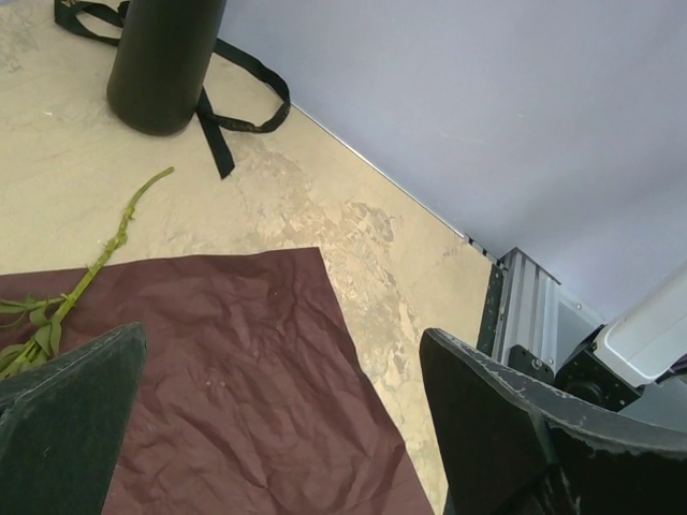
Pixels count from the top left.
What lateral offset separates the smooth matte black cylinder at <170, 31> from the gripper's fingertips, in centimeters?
12.0 to the left

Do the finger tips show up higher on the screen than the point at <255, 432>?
yes

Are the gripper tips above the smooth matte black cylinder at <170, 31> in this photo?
no

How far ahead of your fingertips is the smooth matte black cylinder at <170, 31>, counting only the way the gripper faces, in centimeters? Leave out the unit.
37.0

